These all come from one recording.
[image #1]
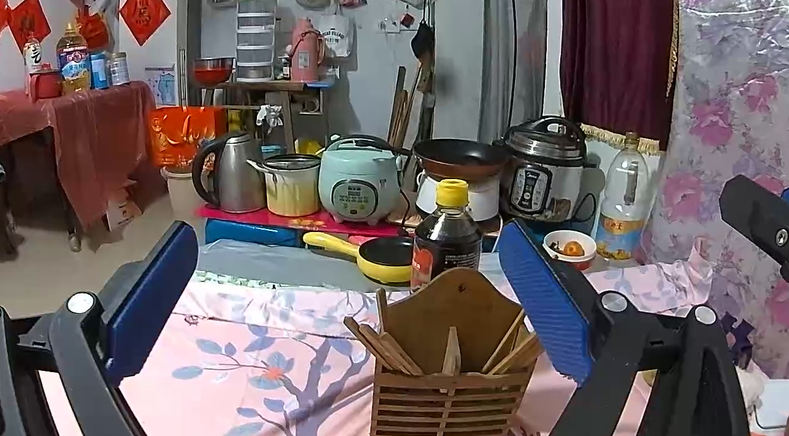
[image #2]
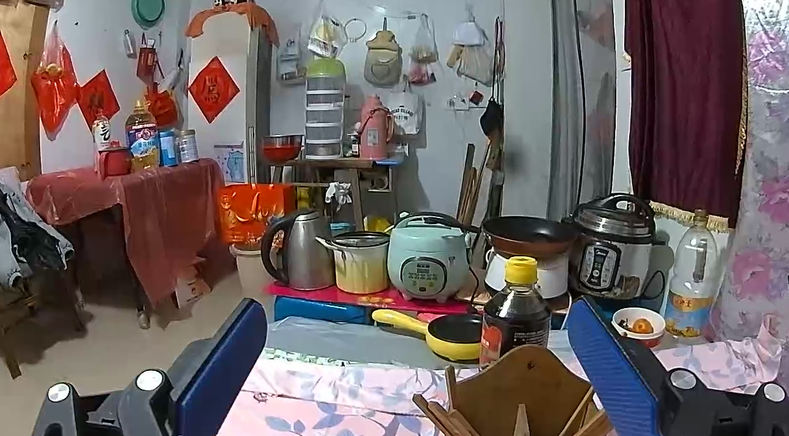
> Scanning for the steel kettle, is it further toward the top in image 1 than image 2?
yes
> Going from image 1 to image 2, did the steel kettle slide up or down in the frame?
down
